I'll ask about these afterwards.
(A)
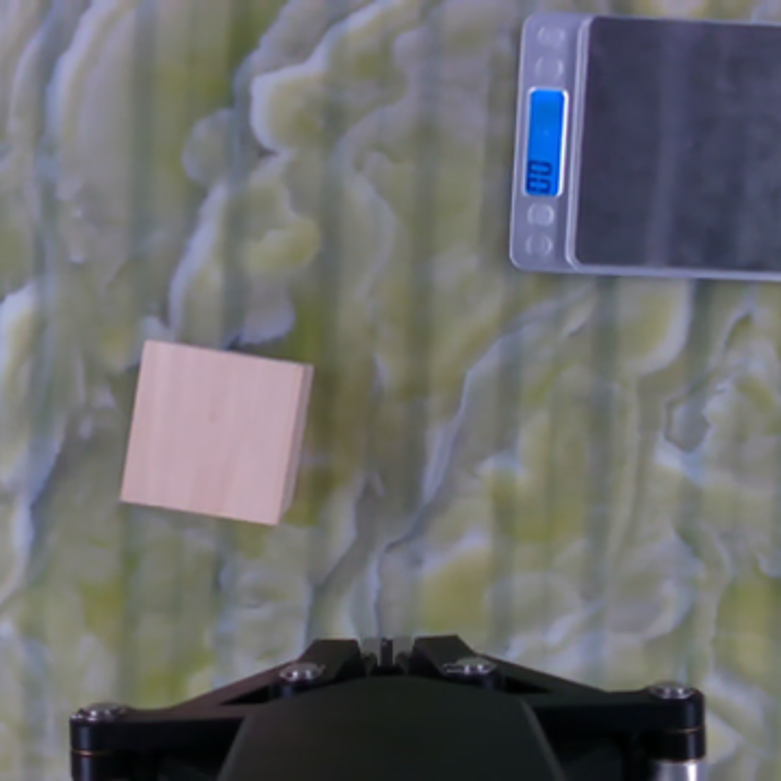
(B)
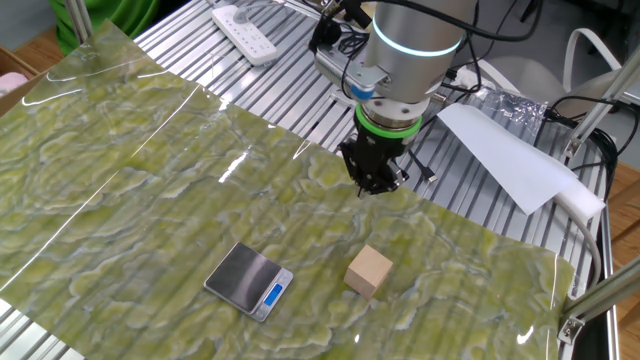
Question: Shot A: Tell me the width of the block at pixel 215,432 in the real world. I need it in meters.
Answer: Approx. 0.062m.

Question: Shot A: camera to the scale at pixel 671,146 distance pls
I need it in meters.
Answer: Approx. 0.405m.

